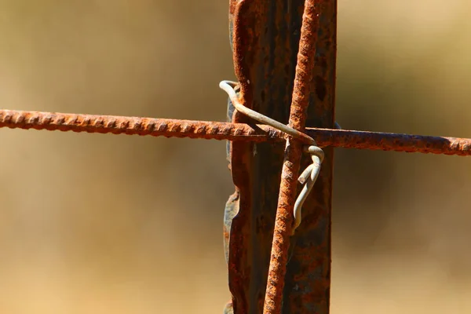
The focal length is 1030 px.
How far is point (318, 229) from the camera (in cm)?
40.9
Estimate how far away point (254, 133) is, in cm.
37.2
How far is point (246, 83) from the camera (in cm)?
38.3
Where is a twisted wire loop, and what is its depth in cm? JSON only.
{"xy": [286, 129], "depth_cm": 36.7}
